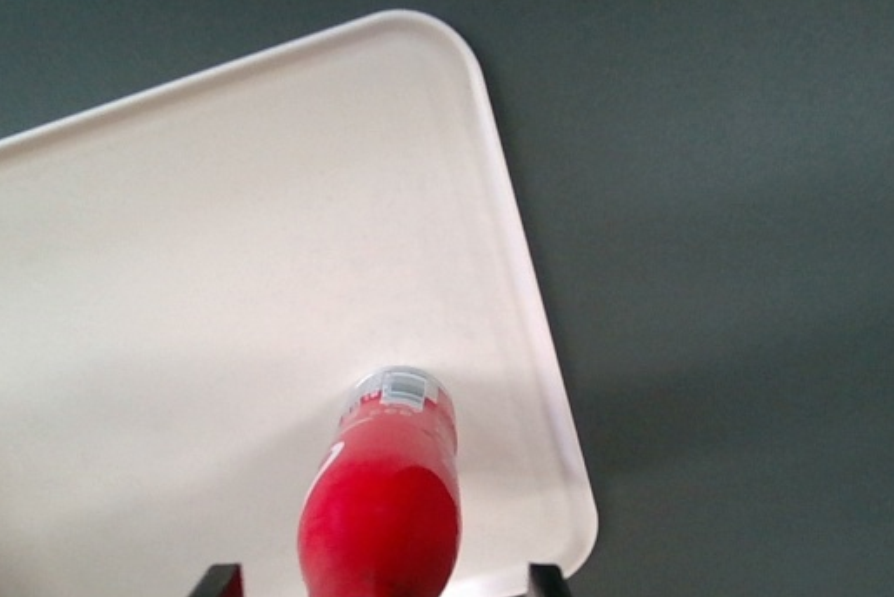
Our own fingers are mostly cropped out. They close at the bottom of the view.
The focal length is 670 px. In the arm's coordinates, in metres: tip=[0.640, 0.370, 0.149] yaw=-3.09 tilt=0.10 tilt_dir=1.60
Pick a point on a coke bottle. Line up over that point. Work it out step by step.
Coke bottle: at (376, 517)
Spot straight below the gripper: (376, 591)
Error right in the image ≈ 0.000 m
Error up in the image ≈ 0.010 m
Image right, in the arm's axes = (cos(yaw), sin(yaw)) = (cos(-3.09), sin(-3.09)) = (-0.999, -0.052)
Image up, in the arm's axes = (-sin(yaw), cos(yaw)) = (0.052, -0.999)
Move = error right × image right + error up × image up = 0.000 × (-0.999, -0.052) + 0.010 × (0.052, -0.999) = (0.001, -0.010) m
Goal = tip + move = (0.640, 0.370) + (0.001, -0.010) = (0.641, 0.360) m
Distance to move = √(0.001² + (-0.010)²) = 0.010 m
Lined up before moving (within 0.02 m)? 0.010 < 0.02, so yes
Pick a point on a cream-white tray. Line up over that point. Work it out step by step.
Cream-white tray: at (167, 326)
Spot straight below the gripper: (376, 591)
Error right in the image ≈ -0.101 m
Error up in the image ≈ 0.037 m
Image right, in the arm's axes = (cos(yaw), sin(yaw)) = (cos(-3.09), sin(-3.09)) = (-0.999, -0.052)
Image up, in the arm's axes = (-sin(yaw), cos(yaw)) = (0.052, -0.999)
Move = error right × image right + error up × image up = -0.101 × (-0.999, -0.052) + 0.037 × (0.052, -0.999) = (0.103, -0.032) m
Goal = tip + move = (0.640, 0.370) + (0.103, -0.032) = (0.743, 0.338) m
Distance to move = √(0.103² + (-0.032)²) = 0.108 m
Lined up before moving (within 0.02 m)? 0.108 ≥ 0.02, so no
